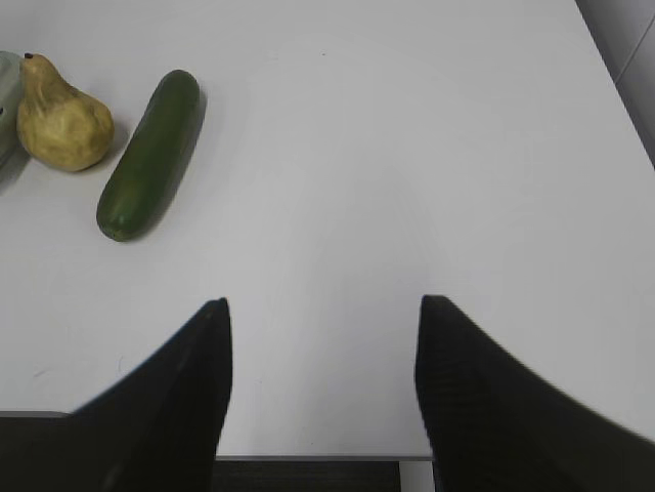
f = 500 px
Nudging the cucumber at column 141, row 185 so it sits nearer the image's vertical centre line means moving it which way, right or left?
right
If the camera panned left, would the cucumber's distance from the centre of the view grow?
no
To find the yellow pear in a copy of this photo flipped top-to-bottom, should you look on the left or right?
left
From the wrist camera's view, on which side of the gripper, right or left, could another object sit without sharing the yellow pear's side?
right
